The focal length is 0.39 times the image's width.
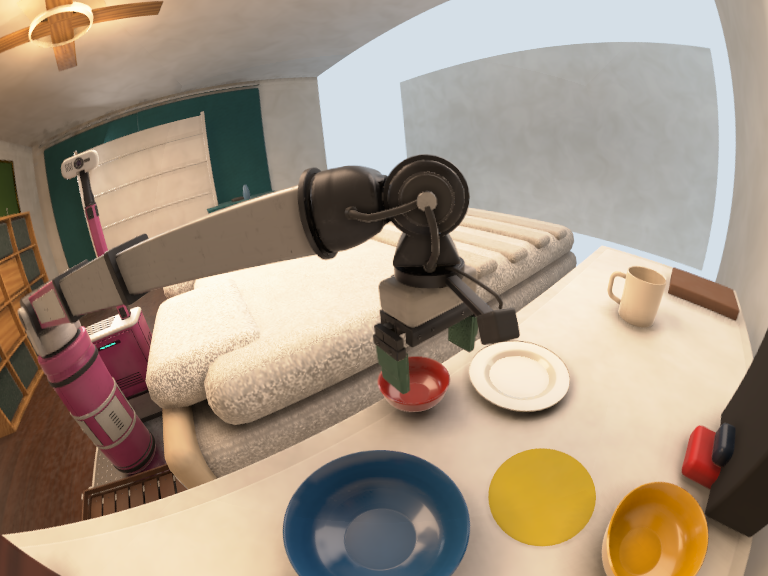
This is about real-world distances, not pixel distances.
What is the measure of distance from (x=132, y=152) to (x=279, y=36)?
2.407 m

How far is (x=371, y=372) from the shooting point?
2.529ft

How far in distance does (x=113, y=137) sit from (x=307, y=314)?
469.7 centimetres

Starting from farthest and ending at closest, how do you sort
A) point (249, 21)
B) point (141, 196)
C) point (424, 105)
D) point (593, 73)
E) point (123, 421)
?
point (424, 105), point (141, 196), point (593, 73), point (249, 21), point (123, 421)

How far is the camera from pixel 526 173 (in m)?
3.932

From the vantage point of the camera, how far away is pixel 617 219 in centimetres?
299.4

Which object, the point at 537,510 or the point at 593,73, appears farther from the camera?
the point at 593,73

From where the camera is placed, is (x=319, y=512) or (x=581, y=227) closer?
(x=319, y=512)

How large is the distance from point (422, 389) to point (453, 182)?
0.273 metres

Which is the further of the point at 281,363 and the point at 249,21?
the point at 249,21

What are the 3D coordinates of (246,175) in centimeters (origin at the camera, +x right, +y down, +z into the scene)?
(-214.7, -175.7, 410.2)

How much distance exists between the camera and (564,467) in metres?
0.242

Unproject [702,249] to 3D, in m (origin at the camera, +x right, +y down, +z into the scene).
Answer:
(3.778, -0.457, 2.065)

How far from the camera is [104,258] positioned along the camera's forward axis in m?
0.292

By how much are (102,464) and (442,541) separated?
138.8 centimetres

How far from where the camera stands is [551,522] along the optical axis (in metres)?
0.190

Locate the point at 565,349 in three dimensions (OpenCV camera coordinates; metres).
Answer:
(0.298, 0.101, 0.421)

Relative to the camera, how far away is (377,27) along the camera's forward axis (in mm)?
2504

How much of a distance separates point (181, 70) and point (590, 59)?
16.823 feet

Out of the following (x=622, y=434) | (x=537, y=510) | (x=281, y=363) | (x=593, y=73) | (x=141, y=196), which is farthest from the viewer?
(x=141, y=196)

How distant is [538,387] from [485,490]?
170 mm

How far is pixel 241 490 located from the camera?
25.4cm

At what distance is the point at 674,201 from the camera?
2.239 metres
